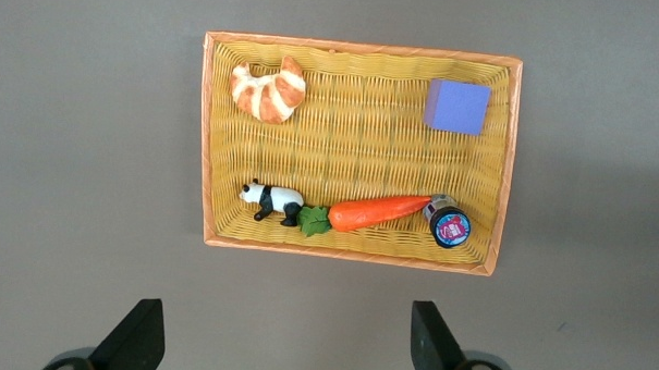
**how far sideways is the basket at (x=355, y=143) from the tool tip
1. left: 2.7 inches 2. right: 2.7 inches**
2. right: 2.7 inches

**Which one, up or down in the camera frame, makes the tool point straight at the basket?
1. down 2. up**
2. up

**Along the gripper's pointing direction, how far is the fingertip plane from the basket?
1. 17.3 inches 2. 10.0 inches**
1. 17.3 inches

